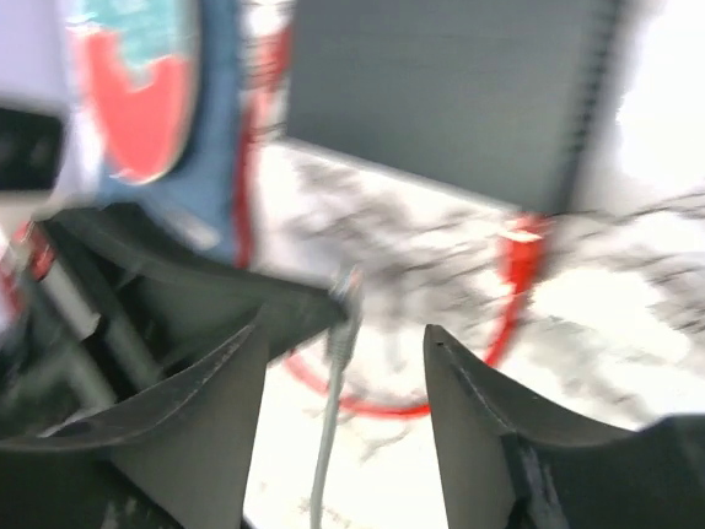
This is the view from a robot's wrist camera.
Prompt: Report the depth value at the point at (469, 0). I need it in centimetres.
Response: 17.2

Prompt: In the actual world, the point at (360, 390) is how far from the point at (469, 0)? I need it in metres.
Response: 0.214

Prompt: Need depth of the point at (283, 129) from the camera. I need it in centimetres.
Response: 26.4

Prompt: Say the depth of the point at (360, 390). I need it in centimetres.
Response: 29.3

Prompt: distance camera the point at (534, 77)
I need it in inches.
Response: 6.3

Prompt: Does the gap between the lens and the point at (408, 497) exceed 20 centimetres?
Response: yes

